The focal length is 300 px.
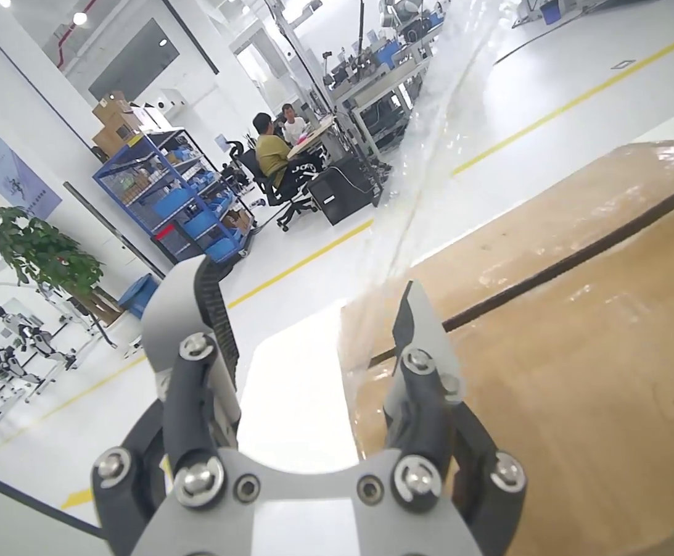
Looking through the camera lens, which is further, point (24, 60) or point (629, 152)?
point (24, 60)

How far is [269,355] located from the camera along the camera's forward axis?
2.122 feet

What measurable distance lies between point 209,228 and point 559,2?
5.351 m

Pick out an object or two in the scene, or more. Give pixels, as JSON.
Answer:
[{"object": "clear tape strip", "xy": [433, 118]}, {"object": "box", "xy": [556, 363]}]

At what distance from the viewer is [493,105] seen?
2750mm

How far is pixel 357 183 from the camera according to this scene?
2.605 metres

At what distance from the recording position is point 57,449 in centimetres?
224.6

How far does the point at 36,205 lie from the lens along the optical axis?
267.4cm

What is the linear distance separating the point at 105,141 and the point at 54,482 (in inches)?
122.62

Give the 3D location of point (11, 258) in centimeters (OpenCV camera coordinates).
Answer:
(-306.5, -18.9, 239.2)

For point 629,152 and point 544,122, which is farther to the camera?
point 544,122

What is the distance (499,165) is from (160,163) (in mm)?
3301

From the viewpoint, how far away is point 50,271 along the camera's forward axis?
2580mm

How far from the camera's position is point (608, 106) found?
1773 millimetres

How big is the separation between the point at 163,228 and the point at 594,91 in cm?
397.0

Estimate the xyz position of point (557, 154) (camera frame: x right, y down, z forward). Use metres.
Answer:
(1.260, -0.703, 1.714)

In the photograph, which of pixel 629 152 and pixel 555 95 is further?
pixel 555 95

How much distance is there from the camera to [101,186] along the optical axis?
2.796 metres
